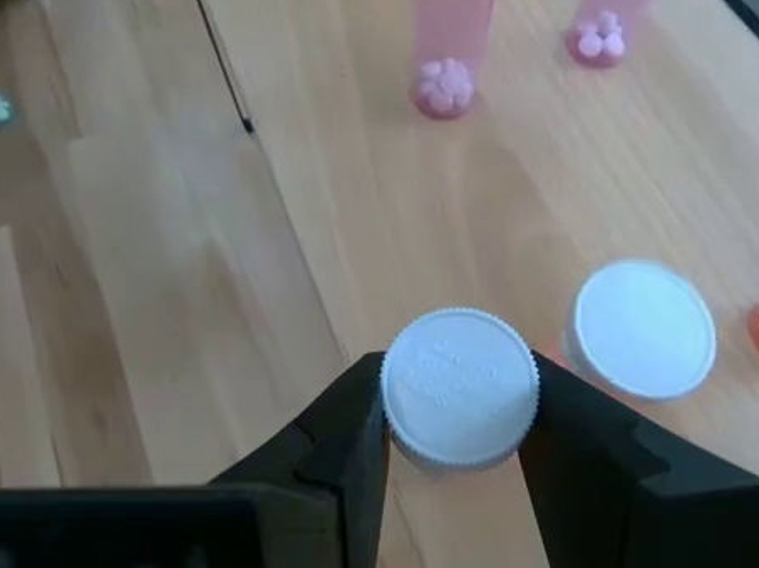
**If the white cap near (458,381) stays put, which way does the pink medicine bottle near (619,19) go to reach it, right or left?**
left

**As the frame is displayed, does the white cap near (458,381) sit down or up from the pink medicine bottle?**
down

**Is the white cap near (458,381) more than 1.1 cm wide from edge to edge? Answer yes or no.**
yes

